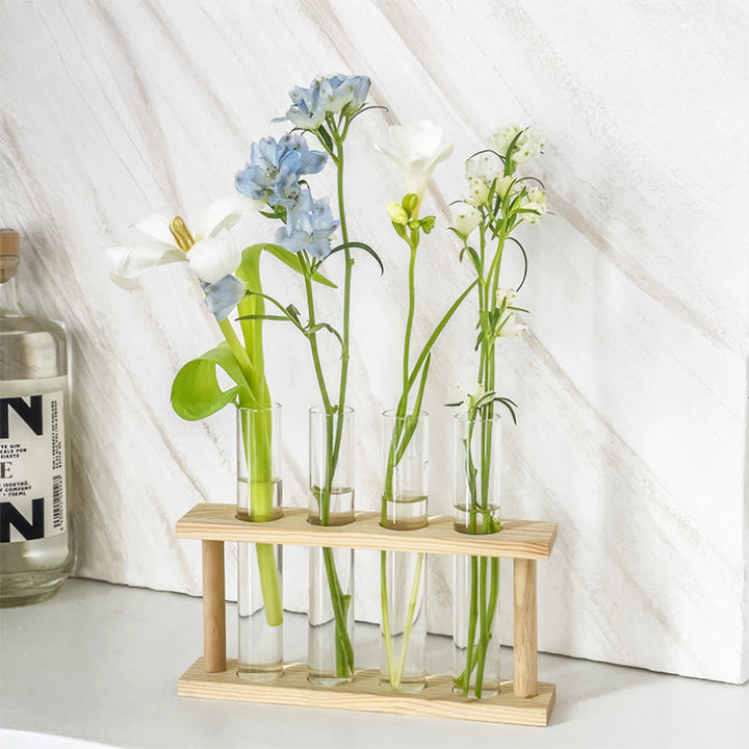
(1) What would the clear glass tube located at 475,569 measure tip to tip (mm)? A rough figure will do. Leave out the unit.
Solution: 150
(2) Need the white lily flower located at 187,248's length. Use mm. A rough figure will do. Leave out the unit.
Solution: 82
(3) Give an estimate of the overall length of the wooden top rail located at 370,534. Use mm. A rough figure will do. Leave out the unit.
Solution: 200
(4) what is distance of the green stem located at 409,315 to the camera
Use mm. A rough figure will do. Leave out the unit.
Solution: 911
